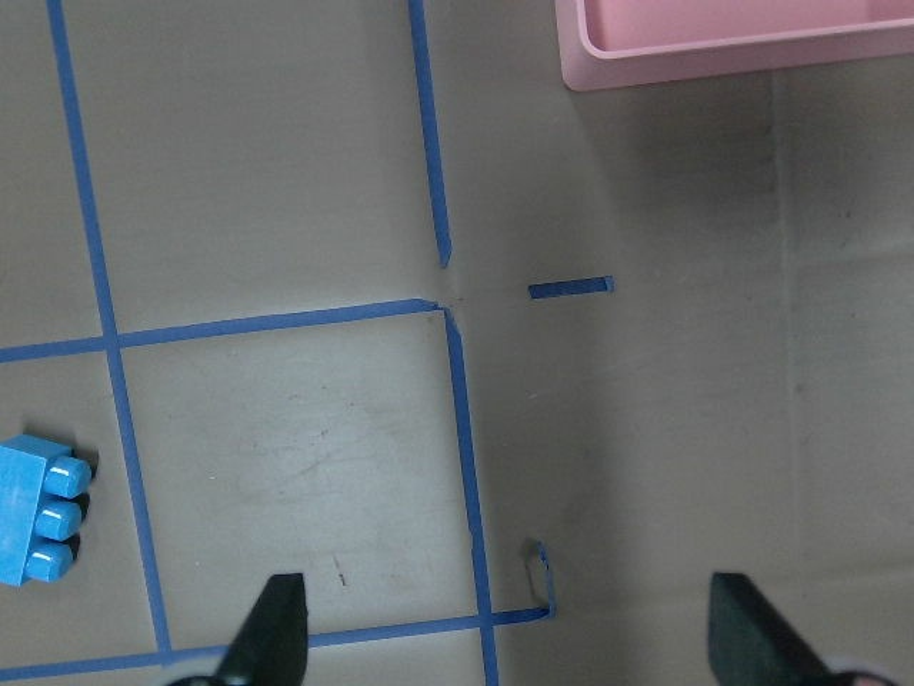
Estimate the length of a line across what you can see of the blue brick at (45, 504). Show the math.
Physical span ≈ 9.7 cm
Opposite edges: (45, 440), (45, 580)
Span in pixels = 580 - 440 = 140 px
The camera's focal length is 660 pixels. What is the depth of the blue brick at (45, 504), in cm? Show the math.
Distance from the camera = focal length * physical span / span in pixels = 660 * 9.7 / 140 = 45.7 cm
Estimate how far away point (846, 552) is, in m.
0.496
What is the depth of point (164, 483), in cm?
48.3
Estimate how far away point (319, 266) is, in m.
0.467
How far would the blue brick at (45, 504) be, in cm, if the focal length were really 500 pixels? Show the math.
Distance from the camera = focal length * physical span / span in pixels = 500 * 9.7 / 140 = 34.6 cm
